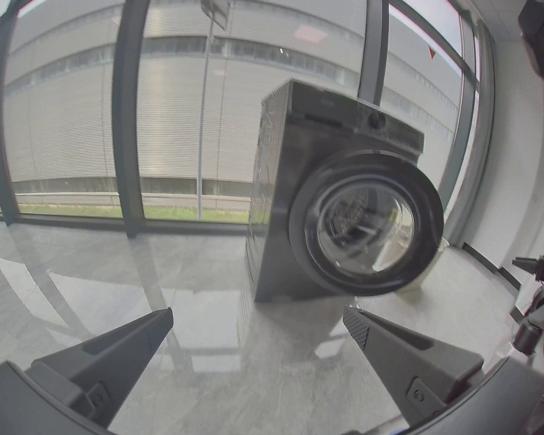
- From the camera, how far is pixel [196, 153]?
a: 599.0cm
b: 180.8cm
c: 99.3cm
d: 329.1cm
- c: 99.3cm
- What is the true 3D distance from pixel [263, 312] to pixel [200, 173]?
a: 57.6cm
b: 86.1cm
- b: 86.1cm
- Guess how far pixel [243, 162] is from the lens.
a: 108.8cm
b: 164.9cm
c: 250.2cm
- a: 108.8cm
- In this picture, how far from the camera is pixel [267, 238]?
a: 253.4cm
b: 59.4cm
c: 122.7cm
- b: 59.4cm
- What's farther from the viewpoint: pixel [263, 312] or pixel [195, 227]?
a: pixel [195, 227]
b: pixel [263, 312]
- a: pixel [195, 227]
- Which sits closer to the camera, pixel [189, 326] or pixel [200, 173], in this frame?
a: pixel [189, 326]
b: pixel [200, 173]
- a: pixel [189, 326]
